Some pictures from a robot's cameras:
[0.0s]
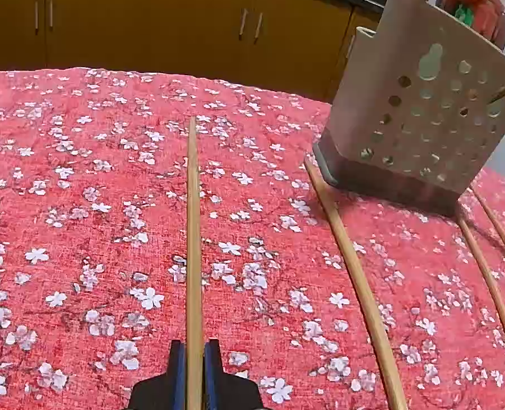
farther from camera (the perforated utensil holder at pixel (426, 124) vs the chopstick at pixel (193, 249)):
the perforated utensil holder
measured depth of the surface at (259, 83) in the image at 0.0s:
134.8 cm
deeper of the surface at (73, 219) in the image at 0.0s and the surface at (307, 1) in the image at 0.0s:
the surface at (307, 1) in the image at 0.0s
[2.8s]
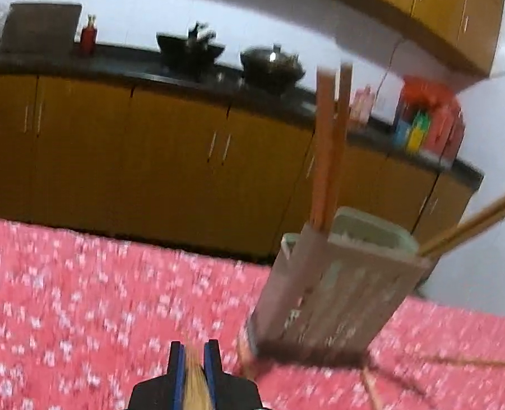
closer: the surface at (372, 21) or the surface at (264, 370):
the surface at (264, 370)
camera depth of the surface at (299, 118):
141.5 cm
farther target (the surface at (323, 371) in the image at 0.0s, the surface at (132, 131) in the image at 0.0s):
the surface at (132, 131) in the image at 0.0s
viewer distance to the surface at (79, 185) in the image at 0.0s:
17.7 cm
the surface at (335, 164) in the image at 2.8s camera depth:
21.8 cm
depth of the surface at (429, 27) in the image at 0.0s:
16.0 cm
